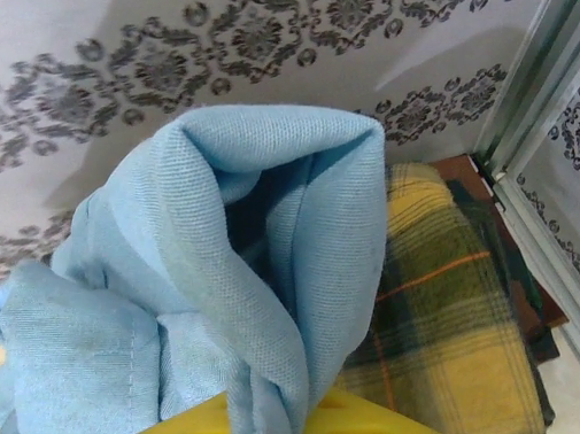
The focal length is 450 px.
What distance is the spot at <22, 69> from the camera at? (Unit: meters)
around 0.23 meters
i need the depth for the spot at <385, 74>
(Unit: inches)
around 13 inches
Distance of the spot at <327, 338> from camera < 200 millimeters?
yes
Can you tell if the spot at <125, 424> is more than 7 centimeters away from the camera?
yes
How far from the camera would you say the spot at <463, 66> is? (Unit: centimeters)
around 35 centimeters
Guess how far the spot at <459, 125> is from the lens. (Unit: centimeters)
around 43 centimeters
